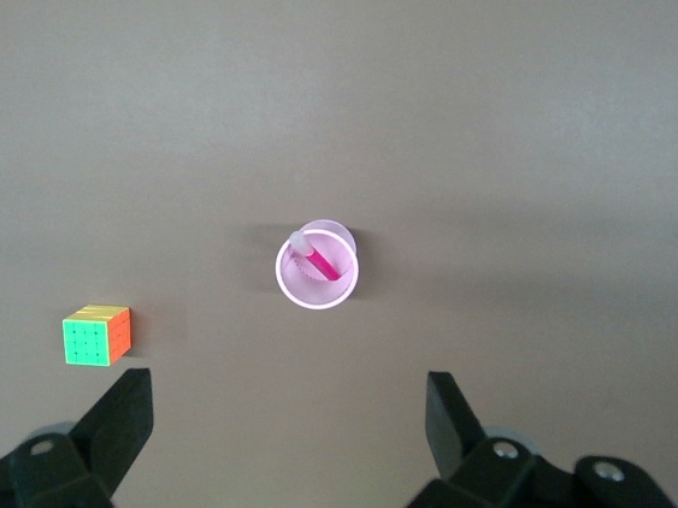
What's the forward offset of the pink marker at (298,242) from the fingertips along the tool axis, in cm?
35.1
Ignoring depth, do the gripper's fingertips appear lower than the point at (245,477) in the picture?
no
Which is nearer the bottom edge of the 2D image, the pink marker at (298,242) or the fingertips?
the fingertips
